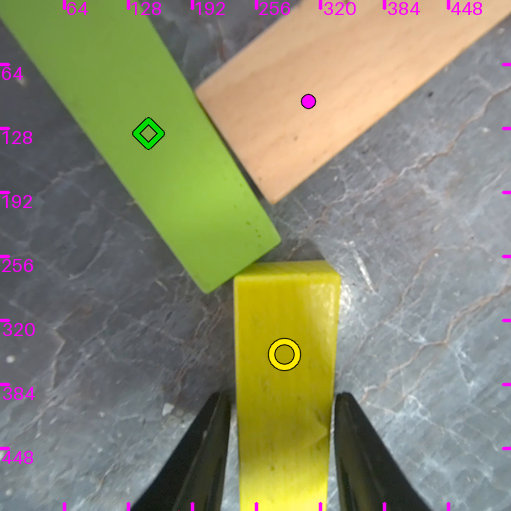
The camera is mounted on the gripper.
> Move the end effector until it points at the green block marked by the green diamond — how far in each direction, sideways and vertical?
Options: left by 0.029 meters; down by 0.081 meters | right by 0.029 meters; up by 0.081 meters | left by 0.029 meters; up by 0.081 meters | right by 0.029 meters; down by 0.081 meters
left by 0.029 meters; up by 0.081 meters
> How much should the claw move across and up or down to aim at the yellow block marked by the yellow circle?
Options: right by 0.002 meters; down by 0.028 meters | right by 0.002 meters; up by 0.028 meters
right by 0.002 meters; up by 0.028 meters
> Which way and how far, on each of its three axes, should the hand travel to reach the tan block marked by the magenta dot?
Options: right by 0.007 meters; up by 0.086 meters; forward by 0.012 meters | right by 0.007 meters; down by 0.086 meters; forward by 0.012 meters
right by 0.007 meters; up by 0.086 meters; forward by 0.012 meters
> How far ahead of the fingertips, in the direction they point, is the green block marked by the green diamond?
0.006 meters
